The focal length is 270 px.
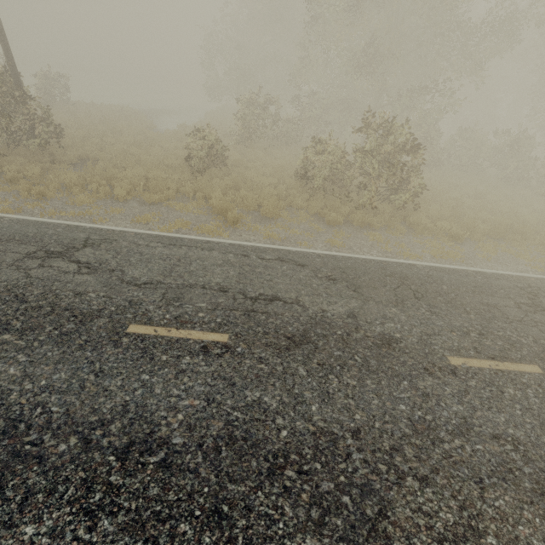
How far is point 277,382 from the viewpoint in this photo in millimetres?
4281

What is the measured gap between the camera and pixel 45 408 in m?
3.62

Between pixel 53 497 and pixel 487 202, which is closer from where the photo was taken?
pixel 53 497

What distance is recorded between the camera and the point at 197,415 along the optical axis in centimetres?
375

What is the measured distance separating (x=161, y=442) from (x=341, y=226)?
8.45 metres

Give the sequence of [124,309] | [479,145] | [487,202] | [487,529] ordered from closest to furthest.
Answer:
[487,529], [124,309], [487,202], [479,145]

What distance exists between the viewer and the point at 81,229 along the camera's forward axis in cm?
746

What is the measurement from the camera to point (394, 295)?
648 centimetres

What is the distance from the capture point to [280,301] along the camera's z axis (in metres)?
5.83

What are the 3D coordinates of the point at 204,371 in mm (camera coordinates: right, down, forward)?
(-1068, 1564, 4297)

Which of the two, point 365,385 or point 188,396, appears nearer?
point 188,396

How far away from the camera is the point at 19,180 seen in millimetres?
9820

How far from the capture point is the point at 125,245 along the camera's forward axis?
7.00 meters

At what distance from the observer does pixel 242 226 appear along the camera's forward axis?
904cm

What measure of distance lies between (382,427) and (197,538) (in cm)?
265

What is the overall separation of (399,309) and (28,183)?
41.2 feet

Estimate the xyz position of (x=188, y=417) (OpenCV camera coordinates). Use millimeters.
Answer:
(-1146, 1983, 3723)

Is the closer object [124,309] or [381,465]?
[381,465]

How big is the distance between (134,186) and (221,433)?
10.2 metres

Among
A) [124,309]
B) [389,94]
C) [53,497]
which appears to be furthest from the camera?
[389,94]

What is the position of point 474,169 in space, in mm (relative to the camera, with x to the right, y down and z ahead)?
(14078, -7143, 18969)

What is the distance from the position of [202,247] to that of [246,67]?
87.5ft
